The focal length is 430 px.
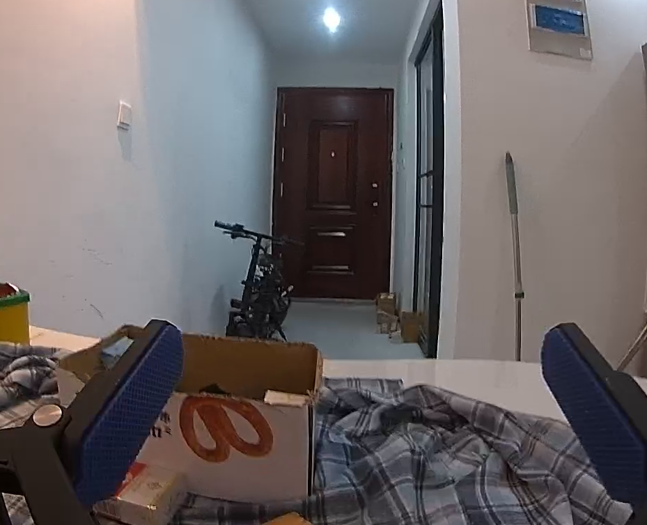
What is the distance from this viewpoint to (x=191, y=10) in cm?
179.7

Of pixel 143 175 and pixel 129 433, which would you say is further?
pixel 143 175

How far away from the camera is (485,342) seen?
1.599 meters

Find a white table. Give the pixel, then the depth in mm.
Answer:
(501, 373), 565 mm

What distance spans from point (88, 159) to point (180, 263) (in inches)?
36.12

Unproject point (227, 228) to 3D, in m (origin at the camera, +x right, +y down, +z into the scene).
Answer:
(-0.502, -0.171, 2.195)

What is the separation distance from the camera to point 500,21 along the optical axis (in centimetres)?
146.4

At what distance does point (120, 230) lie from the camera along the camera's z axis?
146.2 centimetres

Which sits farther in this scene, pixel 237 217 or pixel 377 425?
pixel 237 217

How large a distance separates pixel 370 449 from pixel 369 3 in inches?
121.59

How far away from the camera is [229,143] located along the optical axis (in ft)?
9.053

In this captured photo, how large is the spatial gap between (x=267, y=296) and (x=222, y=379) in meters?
2.220

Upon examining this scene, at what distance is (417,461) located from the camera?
30.8 cm

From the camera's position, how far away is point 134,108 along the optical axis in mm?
1449

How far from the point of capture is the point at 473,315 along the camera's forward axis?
159.4 cm

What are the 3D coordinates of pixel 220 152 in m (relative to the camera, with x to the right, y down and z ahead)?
(-0.653, -0.674, 2.564)

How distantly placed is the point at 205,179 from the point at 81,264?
4.026ft
